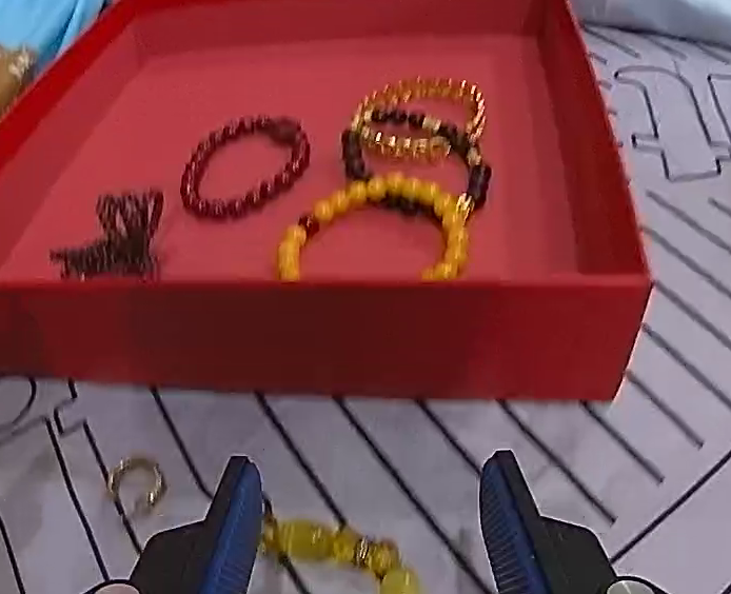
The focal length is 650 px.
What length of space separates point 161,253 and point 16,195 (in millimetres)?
82

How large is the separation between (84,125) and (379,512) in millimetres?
252

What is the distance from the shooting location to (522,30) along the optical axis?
1.081 ft

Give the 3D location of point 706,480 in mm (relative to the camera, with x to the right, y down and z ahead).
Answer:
(94, 50, 157)

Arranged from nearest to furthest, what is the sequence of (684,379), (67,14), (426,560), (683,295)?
(426,560), (684,379), (683,295), (67,14)

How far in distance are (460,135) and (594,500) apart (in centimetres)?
16.0

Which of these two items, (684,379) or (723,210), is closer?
(684,379)

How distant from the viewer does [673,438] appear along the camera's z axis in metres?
0.167

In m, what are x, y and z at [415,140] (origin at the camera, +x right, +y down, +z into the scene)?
(0.021, -0.066, 0.269)

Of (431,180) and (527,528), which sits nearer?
(527,528)

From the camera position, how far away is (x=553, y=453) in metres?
0.170

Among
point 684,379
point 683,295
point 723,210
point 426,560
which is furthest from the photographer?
point 723,210

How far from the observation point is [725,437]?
0.164 meters

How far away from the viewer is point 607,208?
18.6cm

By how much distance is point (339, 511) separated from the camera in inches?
6.56

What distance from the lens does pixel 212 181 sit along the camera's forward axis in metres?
0.270

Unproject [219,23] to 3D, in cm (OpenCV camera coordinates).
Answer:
(-8.4, -15.8, 34.7)

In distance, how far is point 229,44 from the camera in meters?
0.357

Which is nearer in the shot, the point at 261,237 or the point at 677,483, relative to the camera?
the point at 677,483

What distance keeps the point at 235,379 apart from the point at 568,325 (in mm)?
96

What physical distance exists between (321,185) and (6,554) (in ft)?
0.586

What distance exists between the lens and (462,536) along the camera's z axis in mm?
157

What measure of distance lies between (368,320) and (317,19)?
24.3 centimetres
